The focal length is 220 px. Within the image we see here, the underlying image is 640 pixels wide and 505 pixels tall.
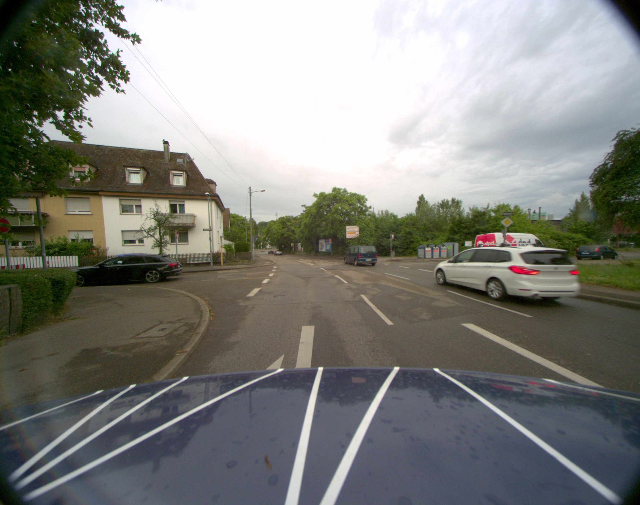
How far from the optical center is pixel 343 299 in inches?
296

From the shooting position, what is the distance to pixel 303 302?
7.21m

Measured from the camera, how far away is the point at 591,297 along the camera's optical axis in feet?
16.3

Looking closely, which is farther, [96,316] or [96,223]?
[96,223]

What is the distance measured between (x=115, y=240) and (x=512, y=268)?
91.3 ft

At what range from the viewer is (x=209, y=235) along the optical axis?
22771mm

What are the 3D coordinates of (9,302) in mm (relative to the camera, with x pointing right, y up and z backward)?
(-5274, -802, -3796)

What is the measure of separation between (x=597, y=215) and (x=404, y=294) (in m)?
11.8

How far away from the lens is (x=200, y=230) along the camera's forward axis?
885 inches

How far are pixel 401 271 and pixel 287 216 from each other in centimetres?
5912

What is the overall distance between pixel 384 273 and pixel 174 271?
12.3m

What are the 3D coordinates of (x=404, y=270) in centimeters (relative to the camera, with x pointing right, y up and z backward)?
(609, -117, -1655)

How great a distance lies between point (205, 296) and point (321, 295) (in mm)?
4377

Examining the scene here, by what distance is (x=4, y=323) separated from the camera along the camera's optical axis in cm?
370

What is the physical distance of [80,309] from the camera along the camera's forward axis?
20.8 feet

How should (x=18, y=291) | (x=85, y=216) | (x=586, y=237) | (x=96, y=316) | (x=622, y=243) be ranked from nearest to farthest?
(x=18, y=291) < (x=96, y=316) < (x=85, y=216) < (x=586, y=237) < (x=622, y=243)

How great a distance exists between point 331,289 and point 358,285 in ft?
5.03

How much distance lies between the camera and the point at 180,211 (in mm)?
22133

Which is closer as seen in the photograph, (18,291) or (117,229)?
(18,291)

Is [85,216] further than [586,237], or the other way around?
[586,237]

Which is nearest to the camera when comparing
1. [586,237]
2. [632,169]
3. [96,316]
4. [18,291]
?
[18,291]

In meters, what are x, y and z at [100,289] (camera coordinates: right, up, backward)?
(-9.46, -1.48, -9.62)

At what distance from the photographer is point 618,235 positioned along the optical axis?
1090cm
